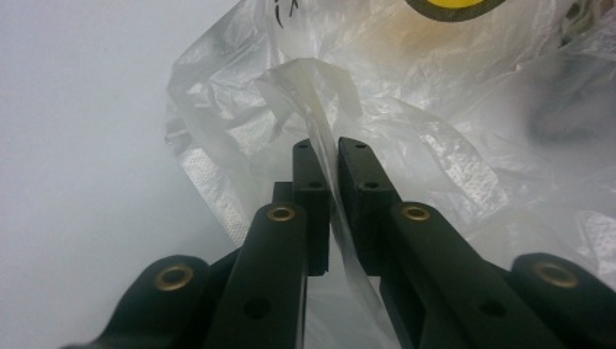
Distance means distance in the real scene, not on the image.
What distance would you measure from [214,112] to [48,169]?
80 mm

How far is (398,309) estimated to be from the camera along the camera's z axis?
71 millimetres

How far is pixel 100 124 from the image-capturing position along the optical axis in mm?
156

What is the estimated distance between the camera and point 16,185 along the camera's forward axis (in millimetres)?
141

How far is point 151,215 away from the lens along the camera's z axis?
0.458ft

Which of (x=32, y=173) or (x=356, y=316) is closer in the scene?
(x=356, y=316)

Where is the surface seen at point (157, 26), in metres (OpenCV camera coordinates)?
(-0.088, -0.087, 0.185)

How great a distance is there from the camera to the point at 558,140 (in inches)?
6.86

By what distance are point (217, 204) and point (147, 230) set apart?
33mm

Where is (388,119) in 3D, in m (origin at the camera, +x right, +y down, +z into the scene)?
(0.043, -0.028, 0.166)

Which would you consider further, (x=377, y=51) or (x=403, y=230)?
(x=377, y=51)

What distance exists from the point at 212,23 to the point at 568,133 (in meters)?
0.214

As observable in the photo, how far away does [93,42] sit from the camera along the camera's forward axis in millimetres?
177

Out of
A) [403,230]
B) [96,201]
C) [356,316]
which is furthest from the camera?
[96,201]

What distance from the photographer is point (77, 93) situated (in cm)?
16.2

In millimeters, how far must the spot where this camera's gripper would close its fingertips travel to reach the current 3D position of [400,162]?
62

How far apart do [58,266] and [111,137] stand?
62 millimetres

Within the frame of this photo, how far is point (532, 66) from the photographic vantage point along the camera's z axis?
179 millimetres

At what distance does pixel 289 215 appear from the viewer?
0.254 feet

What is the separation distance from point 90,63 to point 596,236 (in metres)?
0.274

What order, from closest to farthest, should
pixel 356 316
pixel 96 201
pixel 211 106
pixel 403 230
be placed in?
pixel 403 230, pixel 356 316, pixel 96 201, pixel 211 106

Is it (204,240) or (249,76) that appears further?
(249,76)

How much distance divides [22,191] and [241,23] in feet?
0.436

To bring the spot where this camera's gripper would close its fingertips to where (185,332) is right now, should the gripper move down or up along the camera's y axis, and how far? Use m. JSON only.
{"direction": "down", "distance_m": 0.019}

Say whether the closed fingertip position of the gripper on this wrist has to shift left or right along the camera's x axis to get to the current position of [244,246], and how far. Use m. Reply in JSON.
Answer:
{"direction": "left", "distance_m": 0.024}

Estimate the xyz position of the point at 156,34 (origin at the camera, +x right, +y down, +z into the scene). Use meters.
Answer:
(-0.088, -0.081, 0.182)

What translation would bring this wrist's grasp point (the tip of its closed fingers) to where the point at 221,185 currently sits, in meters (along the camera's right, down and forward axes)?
(-0.049, -0.001, 0.028)
